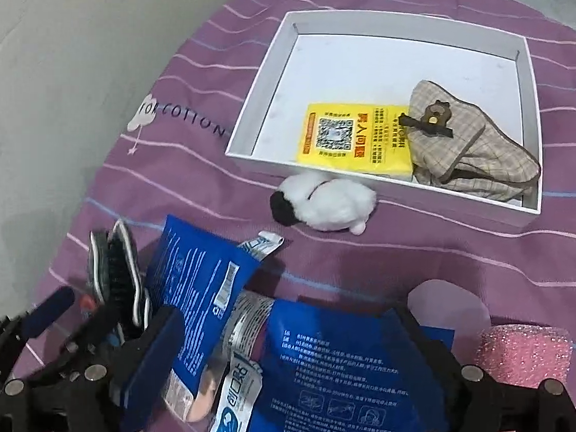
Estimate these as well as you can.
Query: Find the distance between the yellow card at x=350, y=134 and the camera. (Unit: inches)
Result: 10.1 inches.
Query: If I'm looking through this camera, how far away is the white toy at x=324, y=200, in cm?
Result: 22.0 centimeters.
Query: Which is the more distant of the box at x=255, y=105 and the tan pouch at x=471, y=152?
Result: The box.
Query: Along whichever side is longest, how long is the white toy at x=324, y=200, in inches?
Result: 3.2 inches.
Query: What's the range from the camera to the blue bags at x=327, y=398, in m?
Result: 0.142 meters.
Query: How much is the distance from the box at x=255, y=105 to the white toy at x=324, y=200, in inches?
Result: 5.5 inches.
